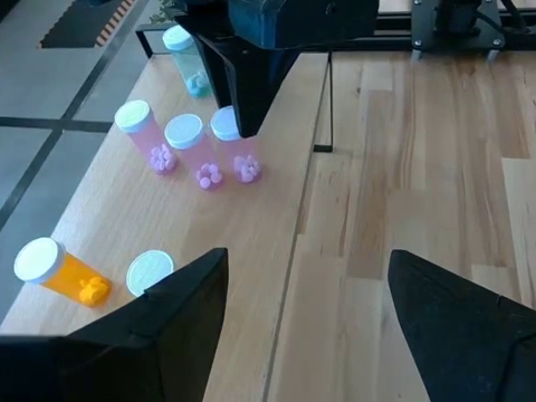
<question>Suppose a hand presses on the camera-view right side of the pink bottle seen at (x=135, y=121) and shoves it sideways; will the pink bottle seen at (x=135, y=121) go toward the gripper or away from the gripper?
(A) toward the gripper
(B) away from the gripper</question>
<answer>B</answer>
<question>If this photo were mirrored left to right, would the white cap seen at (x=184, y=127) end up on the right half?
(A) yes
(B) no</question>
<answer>A</answer>
